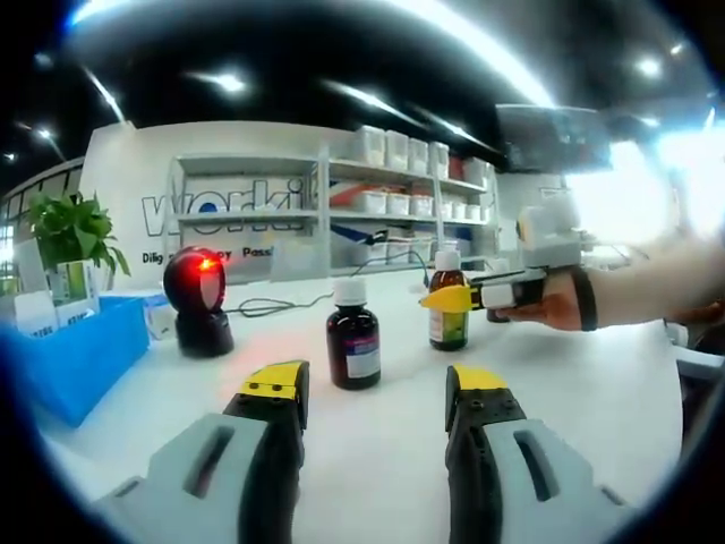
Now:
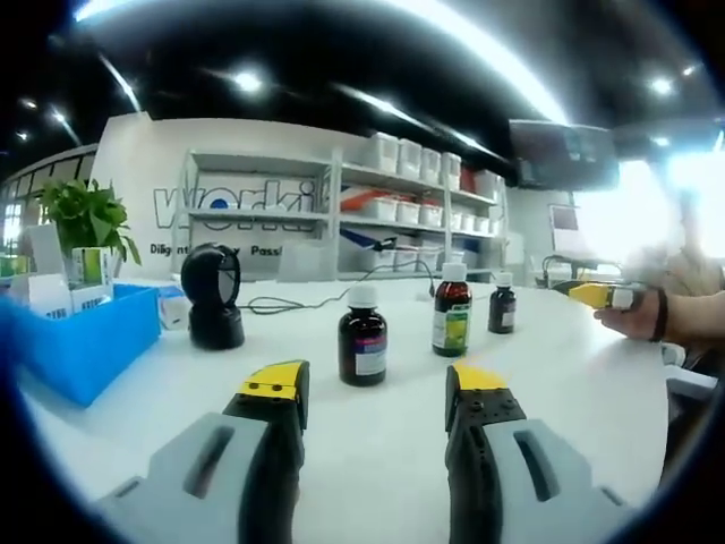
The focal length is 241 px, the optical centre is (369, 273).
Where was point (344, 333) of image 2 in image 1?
[333, 334]
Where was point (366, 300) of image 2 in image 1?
[355, 297]
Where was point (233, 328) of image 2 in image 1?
[221, 333]
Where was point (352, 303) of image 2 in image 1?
[340, 301]
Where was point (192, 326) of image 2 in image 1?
[179, 335]
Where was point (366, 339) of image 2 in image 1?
[356, 339]
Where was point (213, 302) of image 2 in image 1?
[197, 308]
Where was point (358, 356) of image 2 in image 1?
[349, 358]
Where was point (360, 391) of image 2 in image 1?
[354, 393]
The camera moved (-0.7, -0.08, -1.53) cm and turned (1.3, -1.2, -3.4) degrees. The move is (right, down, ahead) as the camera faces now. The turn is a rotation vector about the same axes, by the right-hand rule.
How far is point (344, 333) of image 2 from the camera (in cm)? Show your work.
Same point in image 1: (333, 334)
Lens distortion: small
Without the rotation = (333, 334) rotated by (-1.3, 1.2, 3.4) degrees = (334, 338)
Shift in x = 334 − 344 = -10 px
Pixels from centre = 334 − 369 = -35 px
Depth = (focal length × move right − pixels from centre × move ahead) / shift = (241 × (-0.7) − (-35) × (-1.53)) / (-10) = (-168.7 − 53.55) / (-10) = -222.25 / (-10) = 22.2 cm
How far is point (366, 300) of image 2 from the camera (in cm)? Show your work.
Same point in image 1: (355, 297)
Lens distortion: small
Without the rotation = (355, 297) rotated by (-1.3, 1.2, 3.4) degrees = (358, 302)
Shift in x = 358 − 366 = -8 px, too small to triangulate
Depth ≈ 21.8 cm
